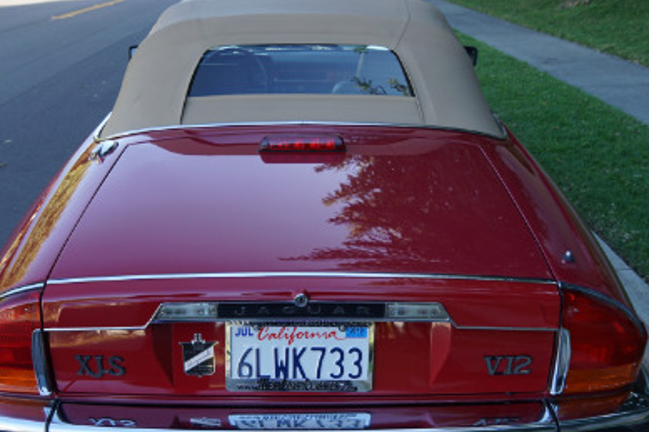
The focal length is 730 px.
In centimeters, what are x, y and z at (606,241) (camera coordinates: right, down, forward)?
(169, 15, 441)

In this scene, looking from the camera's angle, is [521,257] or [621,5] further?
[621,5]

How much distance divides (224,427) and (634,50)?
35.6 ft

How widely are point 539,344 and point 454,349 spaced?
233 millimetres

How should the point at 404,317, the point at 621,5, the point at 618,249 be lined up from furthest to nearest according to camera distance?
the point at 621,5 → the point at 618,249 → the point at 404,317

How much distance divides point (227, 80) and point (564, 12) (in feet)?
45.7

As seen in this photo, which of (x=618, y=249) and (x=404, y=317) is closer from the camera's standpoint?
(x=404, y=317)

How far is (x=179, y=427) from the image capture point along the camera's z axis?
6.33ft

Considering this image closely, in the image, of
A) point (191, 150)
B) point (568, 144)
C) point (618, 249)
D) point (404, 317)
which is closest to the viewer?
point (404, 317)

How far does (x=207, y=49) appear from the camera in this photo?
124 inches

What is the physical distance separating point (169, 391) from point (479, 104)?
69.4 inches

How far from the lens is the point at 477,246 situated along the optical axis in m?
2.06

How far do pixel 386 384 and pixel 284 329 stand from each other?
326mm

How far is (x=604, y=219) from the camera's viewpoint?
4.68 metres

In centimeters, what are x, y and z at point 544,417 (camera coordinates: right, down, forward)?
(60, 55, 199)

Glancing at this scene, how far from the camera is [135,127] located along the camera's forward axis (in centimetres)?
290

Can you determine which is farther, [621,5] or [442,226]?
[621,5]

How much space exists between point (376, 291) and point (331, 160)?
791 mm

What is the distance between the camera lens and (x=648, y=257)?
161 inches

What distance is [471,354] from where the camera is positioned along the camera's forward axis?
6.46ft

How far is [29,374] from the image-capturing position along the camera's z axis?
79.3 inches

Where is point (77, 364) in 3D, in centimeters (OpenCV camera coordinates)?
(-68, 41, 198)

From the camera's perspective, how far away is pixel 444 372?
1980 millimetres
